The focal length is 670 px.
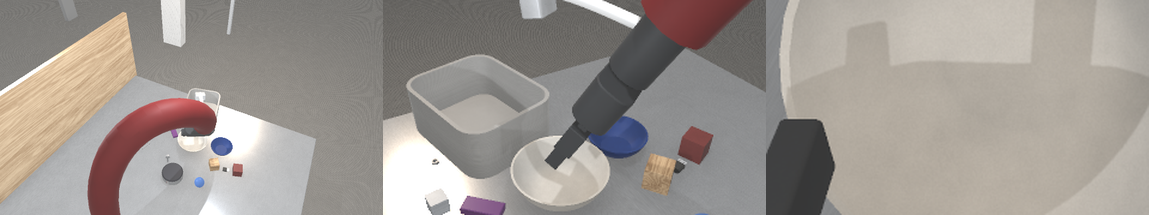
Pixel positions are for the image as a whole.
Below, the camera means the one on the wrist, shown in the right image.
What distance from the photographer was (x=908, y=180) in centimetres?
23.9

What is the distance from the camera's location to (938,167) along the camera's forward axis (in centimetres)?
24.4

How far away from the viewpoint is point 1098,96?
9.28 inches

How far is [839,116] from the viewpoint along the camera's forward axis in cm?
23.0

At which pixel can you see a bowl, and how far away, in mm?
[1001,64], 241 mm

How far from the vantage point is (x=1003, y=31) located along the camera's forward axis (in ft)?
0.779

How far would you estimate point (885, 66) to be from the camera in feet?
0.791

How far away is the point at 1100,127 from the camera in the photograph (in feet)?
0.772
